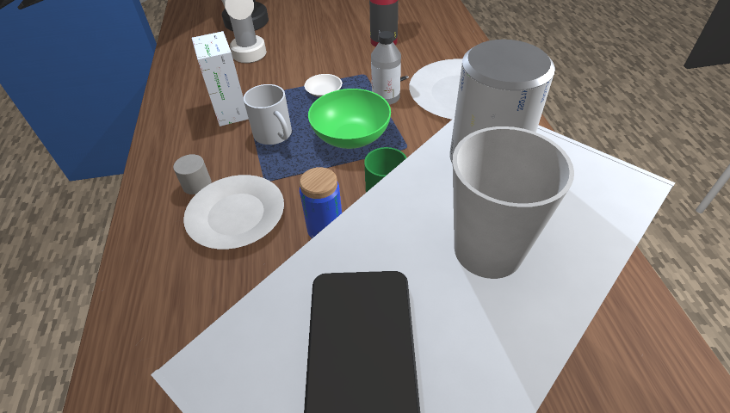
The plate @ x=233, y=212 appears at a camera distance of 811 mm.
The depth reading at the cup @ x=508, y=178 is 365 mm.
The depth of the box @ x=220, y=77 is 905 mm.
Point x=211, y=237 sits 765 mm from the camera.
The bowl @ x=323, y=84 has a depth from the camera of 1065 mm.
